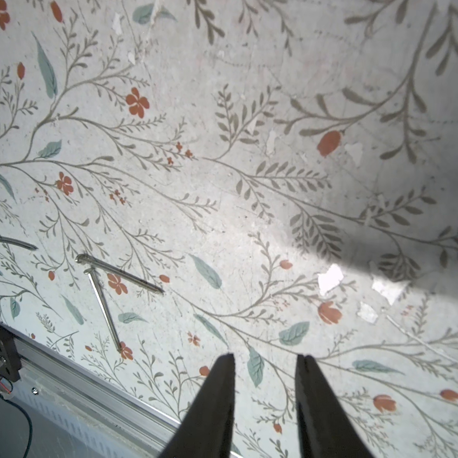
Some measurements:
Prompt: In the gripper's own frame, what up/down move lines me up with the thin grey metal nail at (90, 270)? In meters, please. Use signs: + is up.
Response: -0.032

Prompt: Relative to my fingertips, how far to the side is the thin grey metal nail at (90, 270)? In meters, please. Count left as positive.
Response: 0.134

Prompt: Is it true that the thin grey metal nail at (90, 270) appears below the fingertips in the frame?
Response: no

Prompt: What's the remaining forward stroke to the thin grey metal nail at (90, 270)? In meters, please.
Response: 0.096

